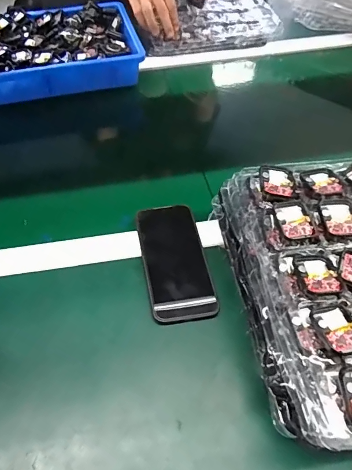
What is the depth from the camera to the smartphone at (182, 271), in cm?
46.8
